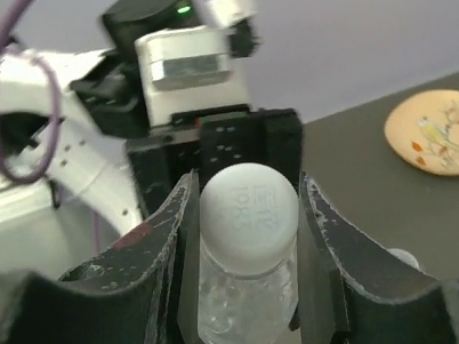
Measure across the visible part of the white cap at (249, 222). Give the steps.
Actual span ≈ 3.4 cm
Endpoints: (249, 164), (249, 274)
Apparent span = 274 - 164 = 110 px
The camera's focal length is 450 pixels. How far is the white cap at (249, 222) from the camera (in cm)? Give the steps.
Depth = focal length · actual span / apparent span = 450 · 3.4 / 110 = 13.9 cm
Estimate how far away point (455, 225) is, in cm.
67.5
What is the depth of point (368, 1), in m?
0.821
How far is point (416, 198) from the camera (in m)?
0.725
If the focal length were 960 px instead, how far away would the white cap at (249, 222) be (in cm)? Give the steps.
Depth = focal length · actual span / apparent span = 960 · 3.4 / 110 = 29.7 cm
